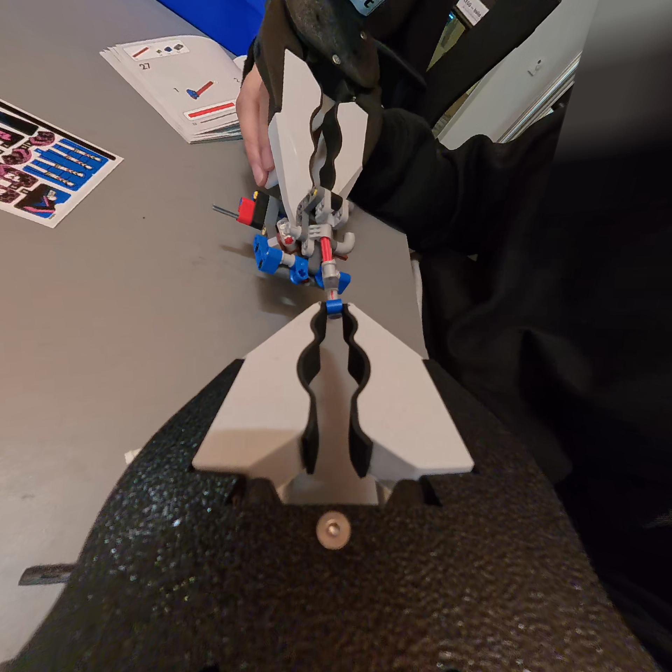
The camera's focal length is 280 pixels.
The camera sees the surface at [106, 268] at a depth of 15.7 cm.
Looking through the camera, the surface at [131, 212] is about 18.1 cm away.
Measured from the camera, the surface at [113, 539] is 5.2 cm away.
The photo places the surface at [536, 392] at a depth of 26.6 cm.
The surface at [503, 529] is at a depth of 5.4 cm.
Given the surface at [121, 48] and the surface at [96, 498], the farther one from the lens is the surface at [121, 48].
Measured in 3D, the distance from the surface at [131, 212] to the surface at [106, 268] is 4.8 cm.
